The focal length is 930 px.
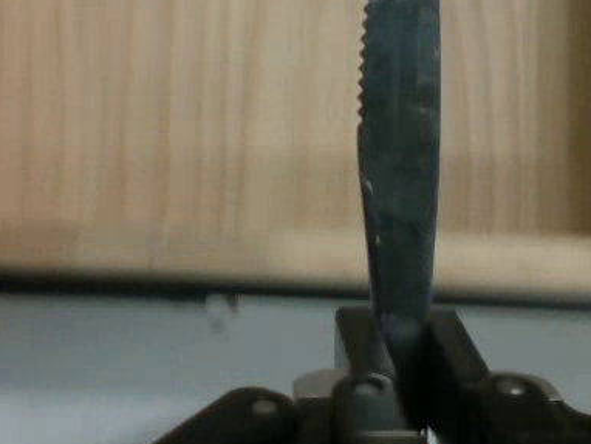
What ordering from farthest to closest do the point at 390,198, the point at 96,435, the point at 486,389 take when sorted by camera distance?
the point at 96,435
the point at 390,198
the point at 486,389

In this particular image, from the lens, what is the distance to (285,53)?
0.427 m

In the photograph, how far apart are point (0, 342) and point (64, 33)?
145 millimetres

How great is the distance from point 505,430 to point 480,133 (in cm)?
30.7

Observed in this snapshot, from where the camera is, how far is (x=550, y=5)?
16.88 inches

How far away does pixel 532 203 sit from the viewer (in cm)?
41.8

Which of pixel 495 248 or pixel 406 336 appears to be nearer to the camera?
pixel 406 336

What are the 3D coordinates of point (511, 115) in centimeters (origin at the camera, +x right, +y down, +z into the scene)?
(9.6, -4.8, 42.3)

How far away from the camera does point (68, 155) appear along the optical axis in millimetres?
423

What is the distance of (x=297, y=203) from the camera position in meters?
0.420

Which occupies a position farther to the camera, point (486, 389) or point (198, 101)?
point (198, 101)

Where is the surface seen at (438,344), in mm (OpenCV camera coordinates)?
(25, 21, 164)

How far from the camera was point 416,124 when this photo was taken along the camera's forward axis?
0.554 feet

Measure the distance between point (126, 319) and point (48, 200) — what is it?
0.213 feet

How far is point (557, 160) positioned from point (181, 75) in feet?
0.565

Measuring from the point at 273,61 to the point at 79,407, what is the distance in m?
0.178

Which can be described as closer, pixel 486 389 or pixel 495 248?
pixel 486 389

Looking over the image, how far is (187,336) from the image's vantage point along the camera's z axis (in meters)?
0.416

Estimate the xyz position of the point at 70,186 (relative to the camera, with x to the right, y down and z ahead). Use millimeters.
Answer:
(-103, -16, 422)

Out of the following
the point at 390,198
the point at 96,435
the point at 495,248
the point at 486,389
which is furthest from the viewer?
the point at 96,435

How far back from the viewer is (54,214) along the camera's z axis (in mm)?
420

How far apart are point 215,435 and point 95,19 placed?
1.108 ft

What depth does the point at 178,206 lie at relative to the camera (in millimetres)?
420
